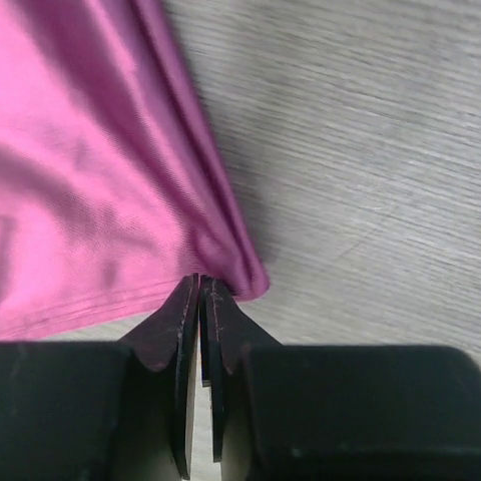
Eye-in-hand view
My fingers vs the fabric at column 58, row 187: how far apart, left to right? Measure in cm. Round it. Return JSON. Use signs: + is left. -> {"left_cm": 6}
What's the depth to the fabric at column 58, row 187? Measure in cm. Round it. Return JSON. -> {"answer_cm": 16}
